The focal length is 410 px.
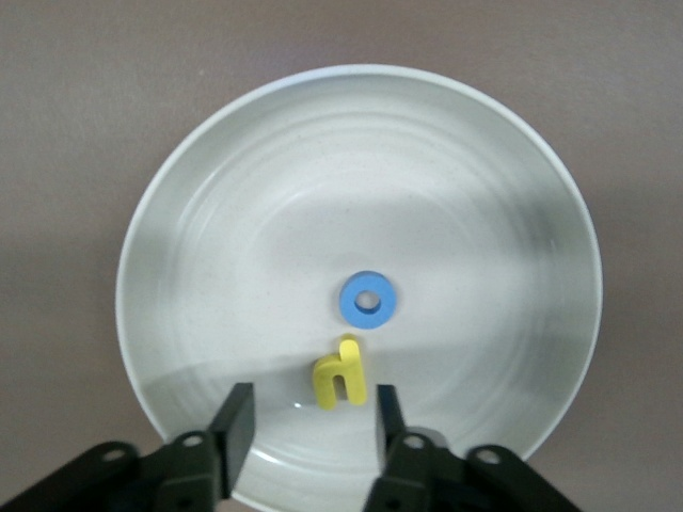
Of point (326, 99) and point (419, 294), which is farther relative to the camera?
point (419, 294)

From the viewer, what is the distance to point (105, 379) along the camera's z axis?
7.78 inches

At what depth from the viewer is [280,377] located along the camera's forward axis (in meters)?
0.19

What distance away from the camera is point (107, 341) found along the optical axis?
0.635 ft

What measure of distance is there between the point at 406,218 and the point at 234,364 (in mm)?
102

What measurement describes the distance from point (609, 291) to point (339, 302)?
0.427 ft

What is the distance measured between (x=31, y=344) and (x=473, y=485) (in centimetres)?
20.1

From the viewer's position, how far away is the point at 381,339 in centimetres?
19.2

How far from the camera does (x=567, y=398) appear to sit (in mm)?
181

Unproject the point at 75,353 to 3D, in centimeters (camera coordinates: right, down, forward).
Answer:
(-12.8, 4.6, 19.4)

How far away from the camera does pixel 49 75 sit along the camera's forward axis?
16.9 centimetres

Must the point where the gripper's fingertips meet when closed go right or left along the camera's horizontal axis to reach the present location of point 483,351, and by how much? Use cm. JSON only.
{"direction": "right", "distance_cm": 7.6}

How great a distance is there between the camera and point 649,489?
22.1cm

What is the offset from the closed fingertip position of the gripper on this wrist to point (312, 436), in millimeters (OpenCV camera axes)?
(-5, 27, 36)

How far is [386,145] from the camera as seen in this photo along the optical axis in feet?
0.56

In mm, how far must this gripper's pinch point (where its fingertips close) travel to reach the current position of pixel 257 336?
45

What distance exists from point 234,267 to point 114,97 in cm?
8.6

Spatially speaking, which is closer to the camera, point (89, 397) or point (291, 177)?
point (291, 177)

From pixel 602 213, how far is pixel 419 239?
87 mm

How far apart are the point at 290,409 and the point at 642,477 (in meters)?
0.19

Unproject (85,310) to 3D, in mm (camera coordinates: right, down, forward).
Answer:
(-120, 25, 190)

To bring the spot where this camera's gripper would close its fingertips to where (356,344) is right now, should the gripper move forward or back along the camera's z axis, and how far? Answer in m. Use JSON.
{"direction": "forward", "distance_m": 0.025}

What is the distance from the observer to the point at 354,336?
0.19 m

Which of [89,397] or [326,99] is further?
[89,397]

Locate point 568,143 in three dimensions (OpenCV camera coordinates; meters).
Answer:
(0.099, -0.051, 0.182)
